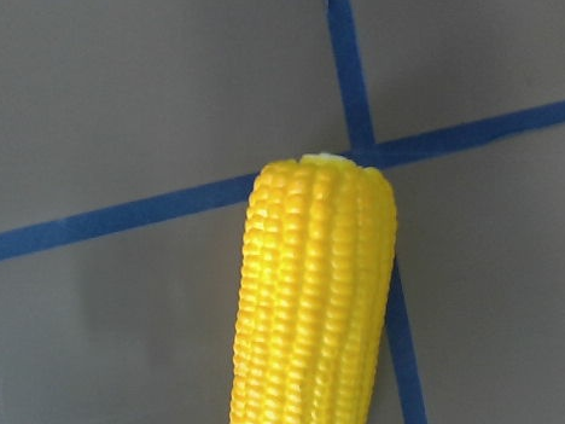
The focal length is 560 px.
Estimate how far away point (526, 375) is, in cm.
23.6
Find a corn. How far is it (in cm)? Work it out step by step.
Position in the image: (319, 236)
Opposite edges: (235, 357), (374, 370)
Apparent size = sqrt((374 - 235)**2 + (370 - 357)**2) = 140 px
Real size ~ 4.7 cm
Depth = focal length * real size / apparent size = 560 * 4.7 / 140 = 18.8 cm
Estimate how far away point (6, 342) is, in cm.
21.1
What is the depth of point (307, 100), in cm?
20.9
